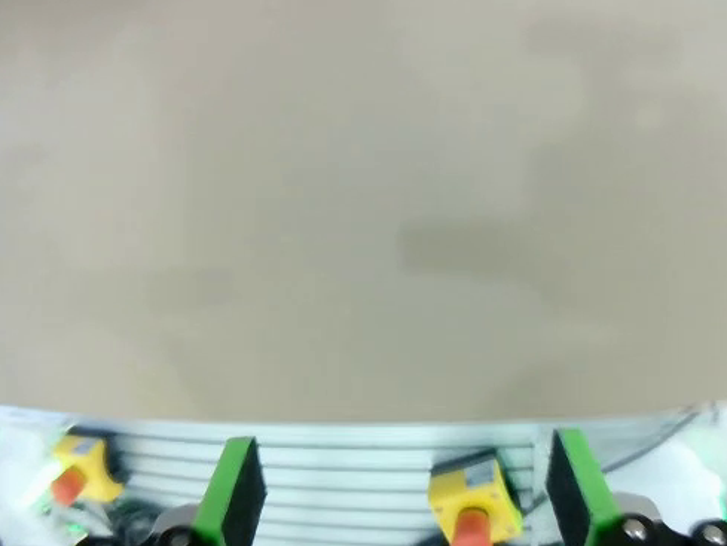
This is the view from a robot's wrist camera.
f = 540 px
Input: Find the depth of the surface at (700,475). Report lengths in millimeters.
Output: 437 millimeters
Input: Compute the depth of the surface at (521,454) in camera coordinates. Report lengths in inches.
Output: 20.0 inches
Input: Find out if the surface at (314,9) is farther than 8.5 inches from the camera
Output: yes
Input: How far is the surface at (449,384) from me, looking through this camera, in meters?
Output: 0.342 meters
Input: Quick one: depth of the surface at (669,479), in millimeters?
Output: 423 millimeters
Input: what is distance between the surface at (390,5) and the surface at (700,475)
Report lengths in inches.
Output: 19.8 inches
